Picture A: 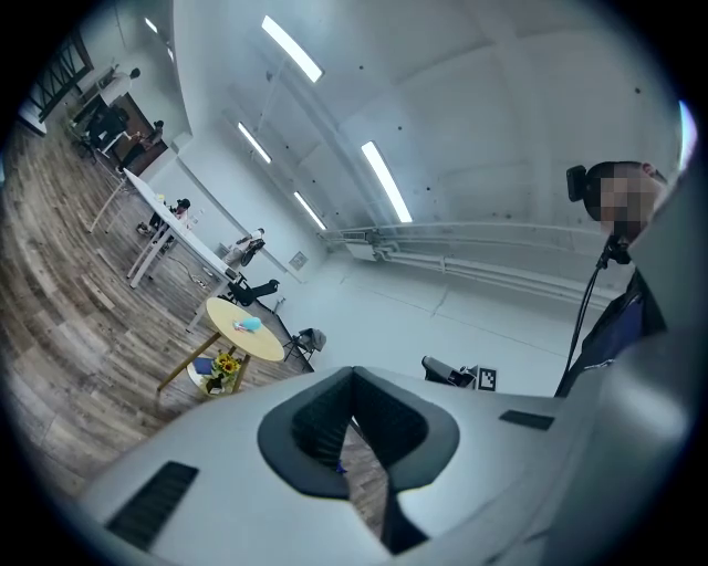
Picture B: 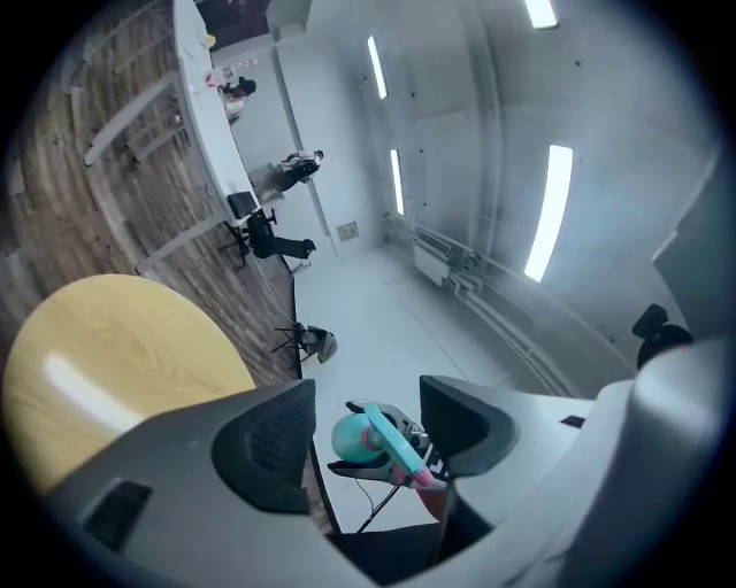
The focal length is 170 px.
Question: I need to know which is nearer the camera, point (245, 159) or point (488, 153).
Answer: point (488, 153)

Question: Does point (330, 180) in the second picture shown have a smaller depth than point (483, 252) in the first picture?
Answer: No.

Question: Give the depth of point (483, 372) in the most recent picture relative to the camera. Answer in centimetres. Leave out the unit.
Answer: 214

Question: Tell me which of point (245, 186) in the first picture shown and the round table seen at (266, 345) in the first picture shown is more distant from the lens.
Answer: point (245, 186) in the first picture shown

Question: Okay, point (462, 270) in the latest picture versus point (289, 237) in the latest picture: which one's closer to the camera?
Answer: point (462, 270) in the latest picture

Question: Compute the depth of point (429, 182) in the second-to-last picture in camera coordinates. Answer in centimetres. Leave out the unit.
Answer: 266

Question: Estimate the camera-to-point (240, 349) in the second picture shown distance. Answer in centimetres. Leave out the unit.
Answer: 155

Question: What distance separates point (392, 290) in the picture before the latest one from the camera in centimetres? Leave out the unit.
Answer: 369

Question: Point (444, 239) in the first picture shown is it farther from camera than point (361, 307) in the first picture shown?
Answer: No.

